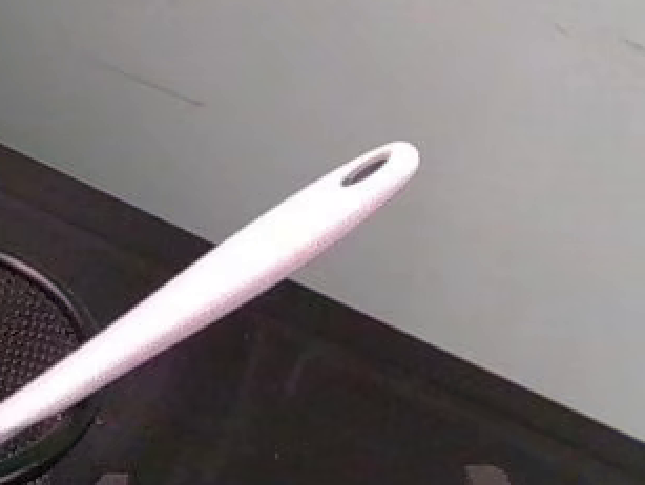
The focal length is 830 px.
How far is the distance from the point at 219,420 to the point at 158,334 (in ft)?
0.612

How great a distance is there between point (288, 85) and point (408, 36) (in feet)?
0.373

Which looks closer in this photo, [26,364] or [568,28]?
[26,364]

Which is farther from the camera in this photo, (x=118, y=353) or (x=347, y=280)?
(x=347, y=280)

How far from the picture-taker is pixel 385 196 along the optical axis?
166 millimetres

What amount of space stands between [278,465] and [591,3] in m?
0.476

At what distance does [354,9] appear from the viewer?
0.691m

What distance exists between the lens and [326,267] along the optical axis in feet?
2.624

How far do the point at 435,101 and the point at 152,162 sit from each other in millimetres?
277

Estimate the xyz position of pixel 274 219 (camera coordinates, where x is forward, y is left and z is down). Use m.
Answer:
(0.171, 0.010, -0.005)

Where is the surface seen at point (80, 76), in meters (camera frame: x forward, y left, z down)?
(0.771, 0.233, -0.160)

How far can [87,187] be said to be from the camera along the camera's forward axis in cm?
43.6

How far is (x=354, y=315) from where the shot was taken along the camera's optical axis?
437mm

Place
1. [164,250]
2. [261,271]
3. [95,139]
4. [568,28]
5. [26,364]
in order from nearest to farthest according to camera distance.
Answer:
[261,271]
[26,364]
[164,250]
[568,28]
[95,139]

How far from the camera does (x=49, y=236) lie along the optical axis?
39.4 cm

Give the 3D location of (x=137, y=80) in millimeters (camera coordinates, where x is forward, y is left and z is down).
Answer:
(760, 175, -153)

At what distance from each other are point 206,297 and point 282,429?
0.202 meters

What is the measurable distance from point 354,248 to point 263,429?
444 mm

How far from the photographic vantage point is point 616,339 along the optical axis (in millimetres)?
771

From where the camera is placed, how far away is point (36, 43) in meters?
0.766

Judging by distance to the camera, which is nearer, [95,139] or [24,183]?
[24,183]

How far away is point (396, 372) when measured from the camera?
1.345 feet

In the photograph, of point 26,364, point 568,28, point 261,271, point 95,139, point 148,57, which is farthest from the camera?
point 95,139
